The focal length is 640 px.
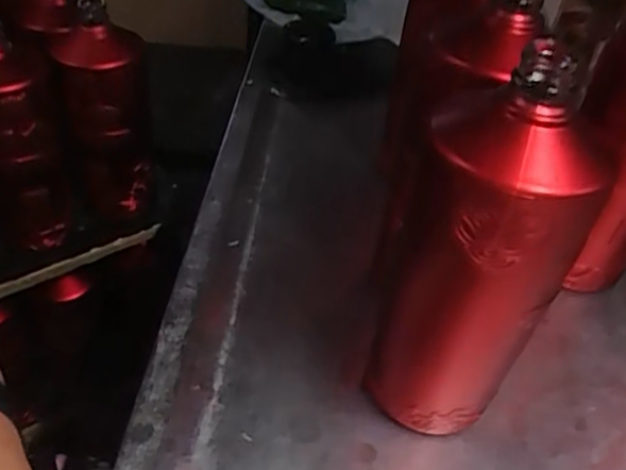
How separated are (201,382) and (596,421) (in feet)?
0.804

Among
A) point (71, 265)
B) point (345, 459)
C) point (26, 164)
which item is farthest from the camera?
point (71, 265)

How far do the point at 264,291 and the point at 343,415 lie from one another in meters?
0.112

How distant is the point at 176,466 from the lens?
33.2cm

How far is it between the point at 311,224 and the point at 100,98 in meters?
0.229

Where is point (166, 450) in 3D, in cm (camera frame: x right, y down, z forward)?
(-7.8, 11.4, 33.7)

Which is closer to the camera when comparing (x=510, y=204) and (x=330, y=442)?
(x=510, y=204)

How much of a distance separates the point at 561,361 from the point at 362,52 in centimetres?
50.9

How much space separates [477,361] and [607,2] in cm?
46.0

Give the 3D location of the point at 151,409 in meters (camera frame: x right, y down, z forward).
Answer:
(-0.090, 0.098, 0.354)

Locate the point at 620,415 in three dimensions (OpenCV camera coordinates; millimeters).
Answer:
(194, 114, 411)

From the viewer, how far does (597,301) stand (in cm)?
49.5

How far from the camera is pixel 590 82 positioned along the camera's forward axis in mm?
466

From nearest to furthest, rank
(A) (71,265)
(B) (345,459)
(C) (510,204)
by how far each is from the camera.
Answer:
1. (C) (510,204)
2. (B) (345,459)
3. (A) (71,265)

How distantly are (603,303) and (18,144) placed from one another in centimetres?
48.9

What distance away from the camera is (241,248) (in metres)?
0.471

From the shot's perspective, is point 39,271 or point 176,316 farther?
point 39,271

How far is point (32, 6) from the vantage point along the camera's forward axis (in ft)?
2.067

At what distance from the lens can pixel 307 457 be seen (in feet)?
1.161

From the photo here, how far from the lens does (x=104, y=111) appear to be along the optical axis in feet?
1.912

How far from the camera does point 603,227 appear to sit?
17.92 inches

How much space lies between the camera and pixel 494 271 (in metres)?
0.284
